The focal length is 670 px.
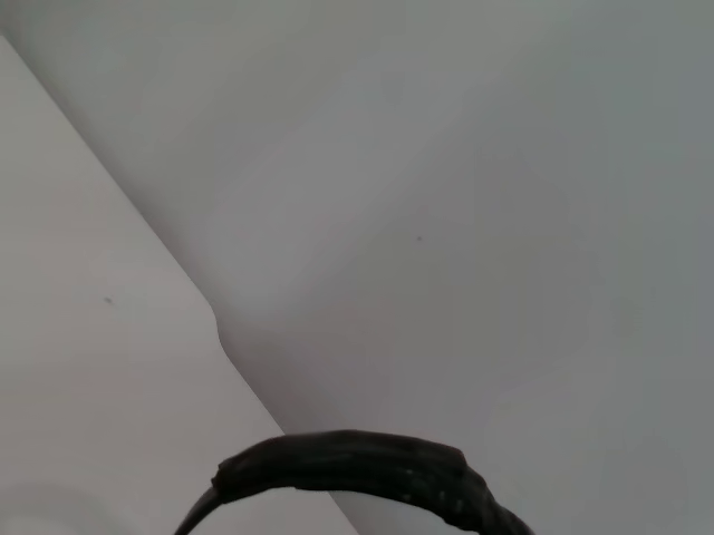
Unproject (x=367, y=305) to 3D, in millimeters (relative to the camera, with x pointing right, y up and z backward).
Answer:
(2, -27, -489)

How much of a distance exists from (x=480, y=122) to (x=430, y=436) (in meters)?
0.22

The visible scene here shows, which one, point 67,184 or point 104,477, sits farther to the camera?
point 67,184

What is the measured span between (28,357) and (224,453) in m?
0.12

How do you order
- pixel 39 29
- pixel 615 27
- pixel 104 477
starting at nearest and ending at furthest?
1. pixel 104 477
2. pixel 615 27
3. pixel 39 29

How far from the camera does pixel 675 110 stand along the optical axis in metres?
0.40

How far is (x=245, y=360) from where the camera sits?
53.0 cm

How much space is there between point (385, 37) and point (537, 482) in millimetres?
324

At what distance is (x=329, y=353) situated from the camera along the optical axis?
50.0 centimetres

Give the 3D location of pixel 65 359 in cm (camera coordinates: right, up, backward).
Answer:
(-16.3, -4.9, -37.1)

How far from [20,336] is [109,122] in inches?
12.18

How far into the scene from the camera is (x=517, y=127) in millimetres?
446

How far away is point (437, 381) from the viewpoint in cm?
46.2

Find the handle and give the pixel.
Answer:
(358, 467)

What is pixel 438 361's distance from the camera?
0.46m

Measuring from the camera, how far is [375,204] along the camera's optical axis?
49.1 centimetres

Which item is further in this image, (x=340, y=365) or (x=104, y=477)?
(x=340, y=365)

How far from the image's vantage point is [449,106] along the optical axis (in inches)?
18.46
